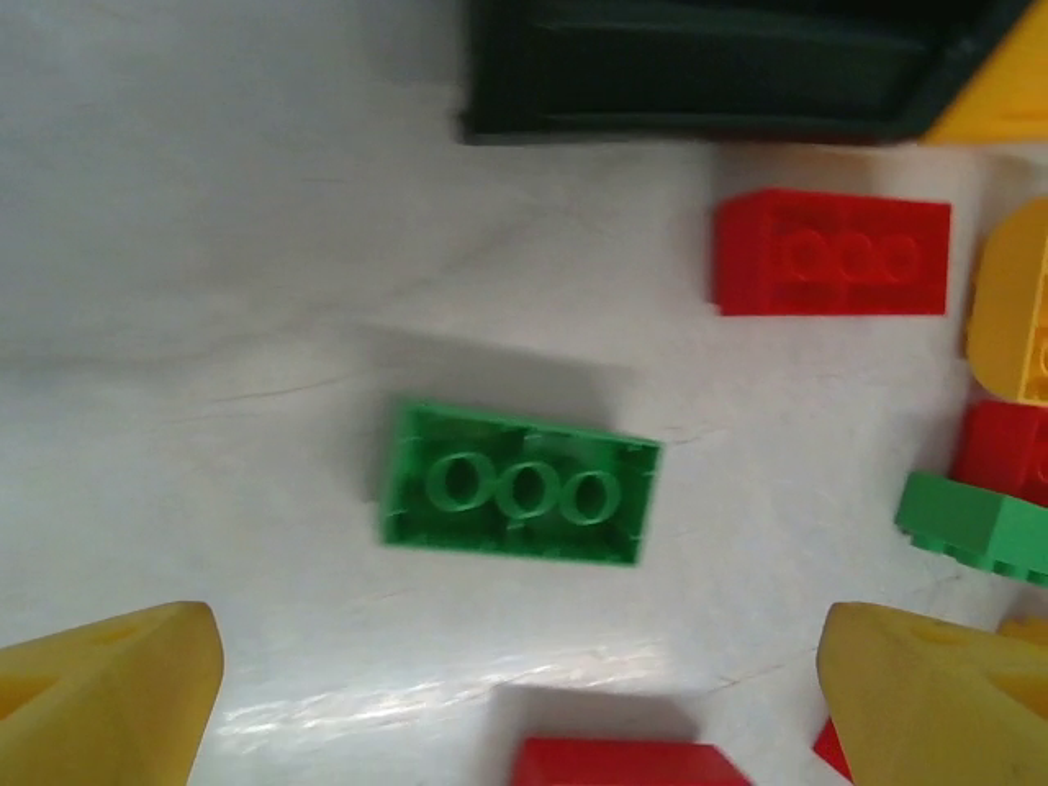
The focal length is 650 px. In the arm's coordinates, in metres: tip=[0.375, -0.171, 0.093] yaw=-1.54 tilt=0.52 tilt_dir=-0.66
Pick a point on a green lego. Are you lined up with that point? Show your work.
Green lego: at (478, 482)
Spot straight below the gripper: (435, 539)
Offset right in the picture ≈ 0.010 m
Offset up in the picture ≈ 0.013 m
Picture right, in the arm's axes = (cos(yaw), sin(yaw)) = (cos(-1.54), sin(-1.54)) = (0.031, -1.000)
Picture up, in the arm's axes = (-sin(yaw), cos(yaw)) = (1.000, 0.031)
Move = offset right · picture right + offset up · picture up = 0.010 · (0.031, -1.000) + 0.013 · (1.000, 0.031) = (0.013, -0.010) m
New position = tip + move = (0.375, -0.171) + (0.013, -0.010) = (0.388, -0.181) m
Distance to move = √(0.013² + (-0.010)²) = 0.016 m
Lined up (within 0.02 m)? 0.016 < 0.02, so yes
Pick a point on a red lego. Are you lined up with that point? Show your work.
Red lego: at (795, 252)
Spot straight below the gripper: (435, 539)
Offset right in the picture ≈ 0.095 m
Offset up in the picture ≈ 0.067 m
Picture right, in the arm's axes = (cos(yaw), sin(yaw)) = (cos(-1.54), sin(-1.54)) = (0.031, -1.000)
Picture up, in the arm's axes = (-sin(yaw), cos(yaw)) = (1.000, 0.031)
Move = offset right · picture right + offset up · picture up = 0.095 · (0.031, -1.000) + 0.067 · (1.000, 0.031) = (0.070, -0.093) m
New position = tip + move = (0.375, -0.171) + (0.070, -0.093) = (0.445, -0.264) m
Distance to move = √(0.070² + (-0.093)²) = 0.116 m
Lined up (within 0.02 m)? 0.116 ≥ 0.02, so no
